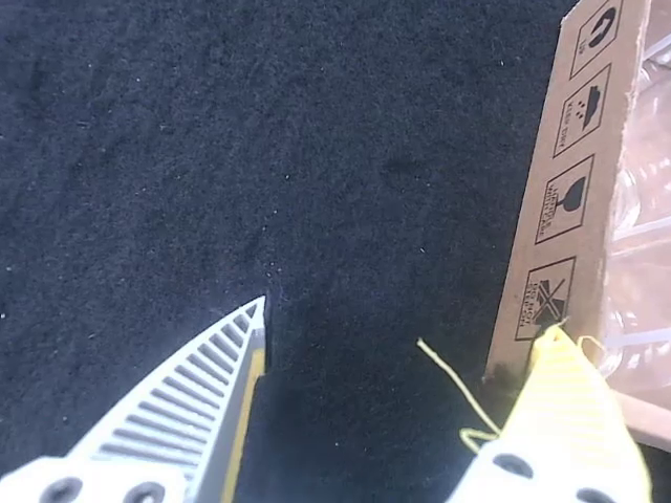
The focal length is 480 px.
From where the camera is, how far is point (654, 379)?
0.164 m

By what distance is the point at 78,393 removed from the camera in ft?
0.458

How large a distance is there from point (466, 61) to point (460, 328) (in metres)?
0.101

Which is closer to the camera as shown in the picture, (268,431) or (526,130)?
(268,431)

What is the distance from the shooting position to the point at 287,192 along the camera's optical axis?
0.162 meters

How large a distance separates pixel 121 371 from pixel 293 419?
5.3 centimetres

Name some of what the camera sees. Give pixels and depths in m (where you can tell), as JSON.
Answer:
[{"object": "thin yellow thread", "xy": [456, 380]}, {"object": "bottles", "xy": [642, 262], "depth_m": 0.172}]

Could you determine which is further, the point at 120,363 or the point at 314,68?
the point at 314,68

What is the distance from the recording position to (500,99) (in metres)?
0.181

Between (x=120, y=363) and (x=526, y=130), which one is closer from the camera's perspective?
(x=120, y=363)

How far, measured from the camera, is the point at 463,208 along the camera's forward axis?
0.169 metres

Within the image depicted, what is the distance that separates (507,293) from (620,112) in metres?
0.063

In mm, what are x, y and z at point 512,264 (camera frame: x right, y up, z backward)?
(65, -7, -163)

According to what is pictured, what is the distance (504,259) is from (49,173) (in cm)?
15.4

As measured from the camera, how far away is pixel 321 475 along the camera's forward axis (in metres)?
0.143

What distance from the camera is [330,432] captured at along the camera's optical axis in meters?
0.146

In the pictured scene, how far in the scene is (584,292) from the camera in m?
0.121

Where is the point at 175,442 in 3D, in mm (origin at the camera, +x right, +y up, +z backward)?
(-27, -36, -87)
